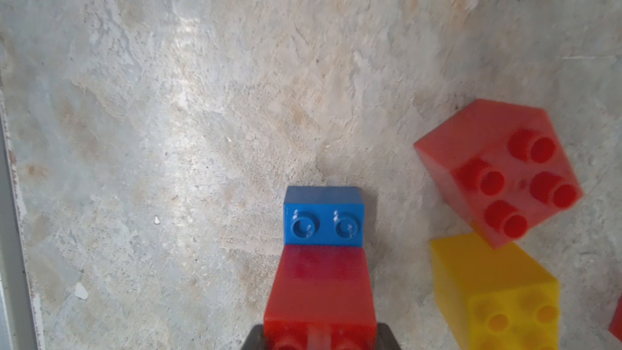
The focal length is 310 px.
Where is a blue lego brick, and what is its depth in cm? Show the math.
Position in the image: (324, 212)
Endpoints: (284, 215), (364, 216)
Size in the image = √((364 − 284)² + (216 − 215)²) = 80 px
Physical size ≈ 3.1 cm
Depth = focal length × physical size ÷ size in the image = 310 × 3.1 ÷ 80 = 12.0 cm
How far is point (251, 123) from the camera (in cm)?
12.8
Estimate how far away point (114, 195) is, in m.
0.14
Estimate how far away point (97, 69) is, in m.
0.12
